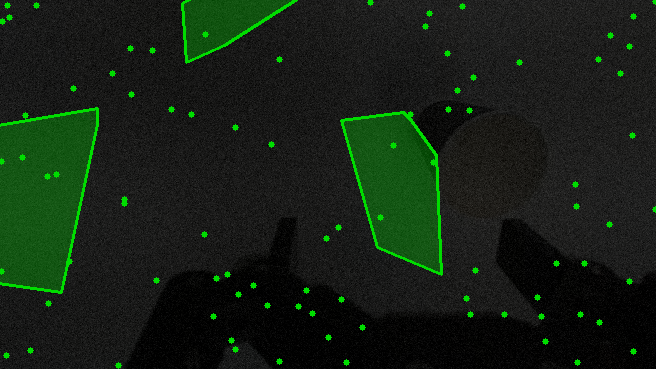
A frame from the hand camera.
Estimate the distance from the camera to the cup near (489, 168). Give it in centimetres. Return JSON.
{"result_cm": 35.1}

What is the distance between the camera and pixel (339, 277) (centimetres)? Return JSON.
{"result_cm": 48.7}

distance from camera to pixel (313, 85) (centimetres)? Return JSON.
{"result_cm": 39.0}

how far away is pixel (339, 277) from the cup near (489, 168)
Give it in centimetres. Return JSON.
{"result_cm": 23.5}

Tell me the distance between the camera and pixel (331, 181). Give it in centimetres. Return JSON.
{"result_cm": 43.3}

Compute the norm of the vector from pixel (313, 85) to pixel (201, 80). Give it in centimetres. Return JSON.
{"result_cm": 11.4}

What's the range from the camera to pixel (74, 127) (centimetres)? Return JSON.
{"result_cm": 40.0}

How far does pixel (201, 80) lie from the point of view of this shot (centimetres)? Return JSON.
{"result_cm": 38.4}

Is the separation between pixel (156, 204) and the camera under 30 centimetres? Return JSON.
{"result": false}

